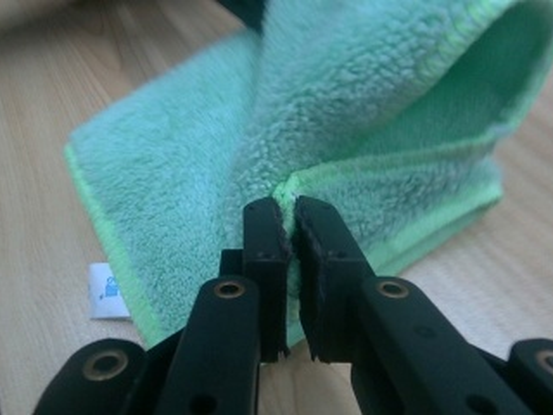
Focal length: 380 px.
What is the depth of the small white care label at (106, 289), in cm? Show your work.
True size ≈ 2.2 cm
Edge pixels: (104, 263), (110, 317)
Size in the image = √((110 − 104)² + (317 − 263)²) = 54 px
Depth = focal length × true size / size in the image = 380 × 2.2 / 54 = 15.5 cm
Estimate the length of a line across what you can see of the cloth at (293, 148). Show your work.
True size ≈ 14.6 cm
Edge pixels: (89, 209), (544, 74)
Size in the image = √((544 − 89)² + (209 − 74)²) = 475 px
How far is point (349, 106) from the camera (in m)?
0.094
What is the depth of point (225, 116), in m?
0.139
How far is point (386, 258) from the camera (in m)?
0.105
